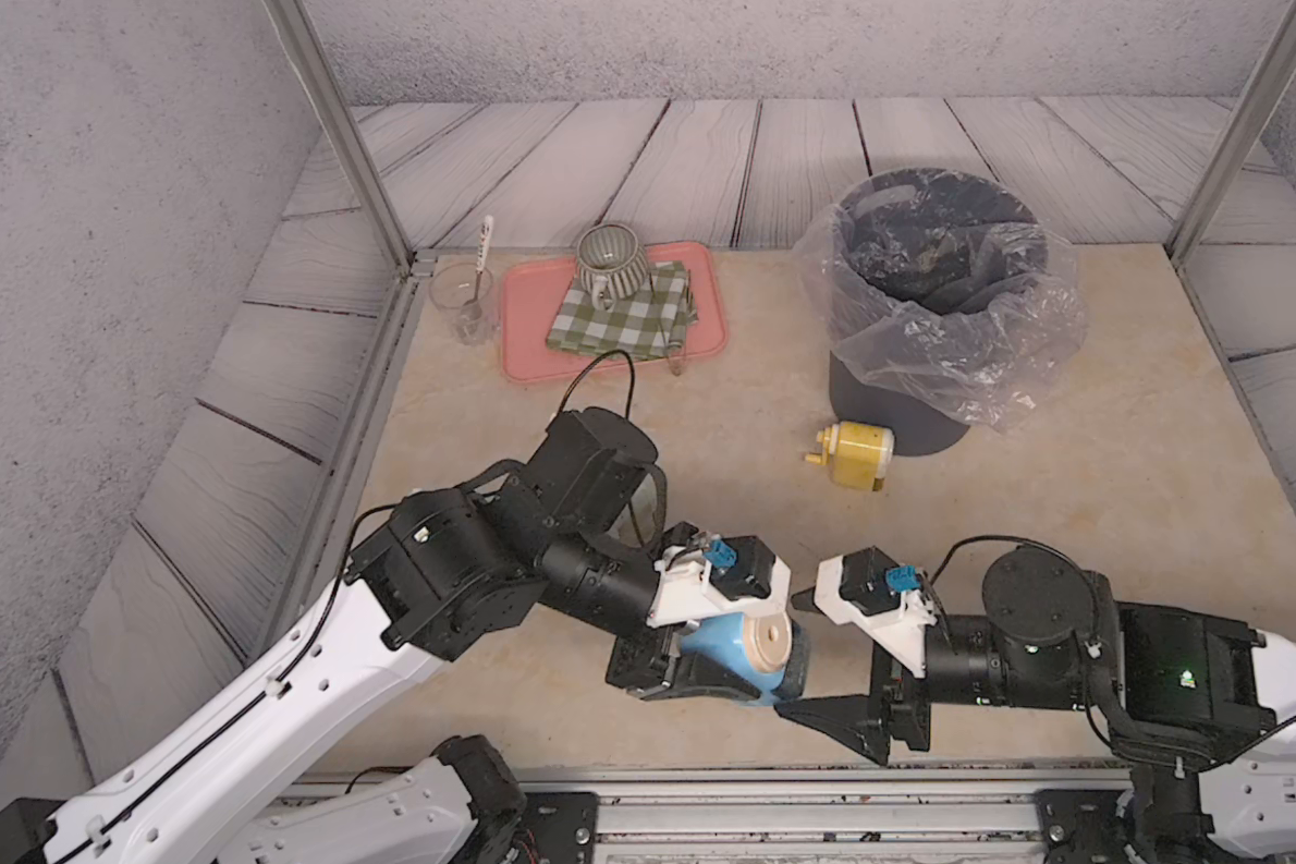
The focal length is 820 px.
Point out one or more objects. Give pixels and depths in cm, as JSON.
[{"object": "blue pencil sharpener", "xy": [758, 646], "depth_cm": 55.6}, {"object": "pink plastic tray", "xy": [534, 289], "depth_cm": 118.8}, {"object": "green checkered cloth", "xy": [657, 320], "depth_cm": 113.2}, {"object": "clear plastic bin liner", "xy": [941, 279], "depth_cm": 99.1}, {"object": "ribbed grey cup", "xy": [613, 269], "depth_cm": 111.2}, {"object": "dark grey trash bin", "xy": [934, 272], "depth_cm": 97.4}]
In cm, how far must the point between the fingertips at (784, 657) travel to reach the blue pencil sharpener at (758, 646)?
5.0
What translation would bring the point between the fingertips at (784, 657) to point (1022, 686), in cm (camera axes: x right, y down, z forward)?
14.5, -1.5, -7.9
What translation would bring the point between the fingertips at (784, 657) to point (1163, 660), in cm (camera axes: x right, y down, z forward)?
22.2, -4.2, -10.4
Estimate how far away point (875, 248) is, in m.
0.957
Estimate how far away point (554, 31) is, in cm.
100.8
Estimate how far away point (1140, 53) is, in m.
1.026
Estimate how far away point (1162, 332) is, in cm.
114.2
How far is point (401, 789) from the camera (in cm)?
60.5
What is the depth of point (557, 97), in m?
1.077
